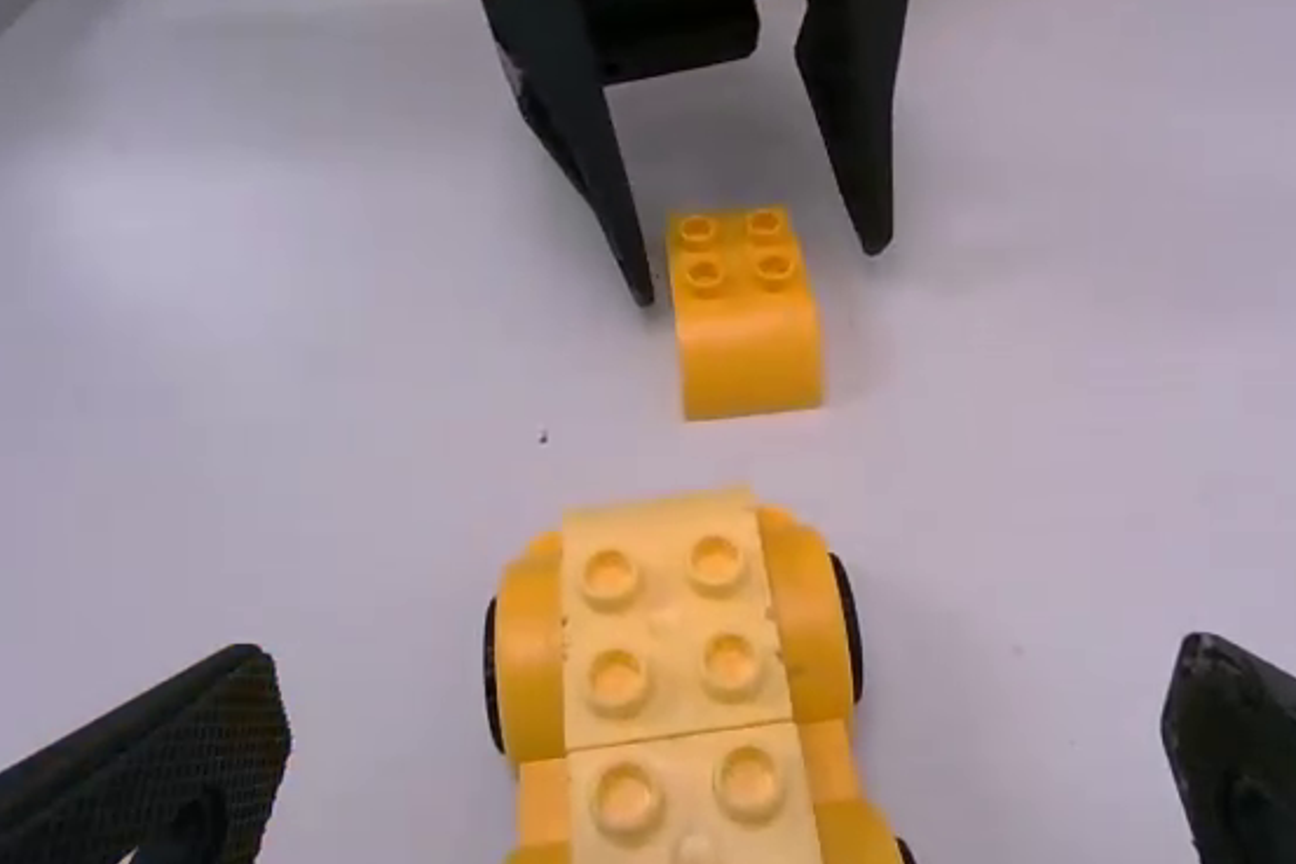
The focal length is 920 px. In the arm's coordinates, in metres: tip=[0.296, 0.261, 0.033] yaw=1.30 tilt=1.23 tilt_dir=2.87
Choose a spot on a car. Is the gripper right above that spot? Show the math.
Car: at (678, 673)
Where the gripper would land: (723, 803)
Error right in the image: about -0.007 m
Error up in the image: about 0.018 m
Image right, in the arm's axes = (cos(yaw), sin(yaw)) = (cos(1.30), sin(1.30)) = (0.267, 0.964)
Image up, in the arm's axes = (-sin(yaw), cos(yaw)) = (-0.964, 0.267)
Move = error right * image right + error up * image up = -0.007 * (0.267, 0.964) + 0.018 * (-0.964, 0.267) = (-0.019, -0.002) m
Goal = tip + move = (0.296, 0.261) + (-0.019, -0.002) = (0.277, 0.259) m
Distance to move = sqrt((-0.019)^2 + (-0.002)^2) = 0.019 m
Lined up (within 0.02 m)? 0.019 < 0.02, so yes
